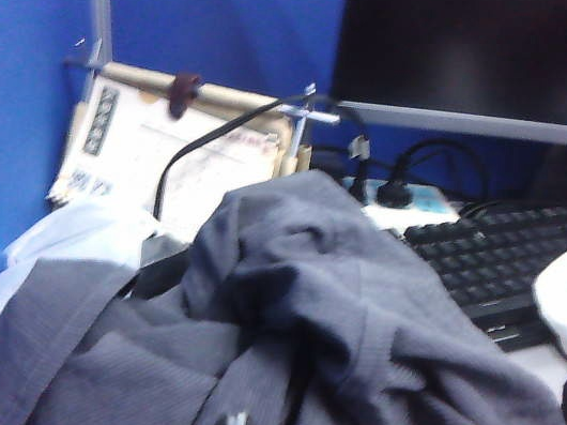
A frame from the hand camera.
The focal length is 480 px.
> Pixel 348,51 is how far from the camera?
0.410 m or so.
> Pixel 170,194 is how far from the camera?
0.403 m or so.
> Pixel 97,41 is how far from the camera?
0.513 m or so.
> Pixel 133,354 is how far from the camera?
0.172 m or so.
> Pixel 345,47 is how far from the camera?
0.408 m or so.
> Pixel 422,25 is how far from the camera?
0.401 m or so.
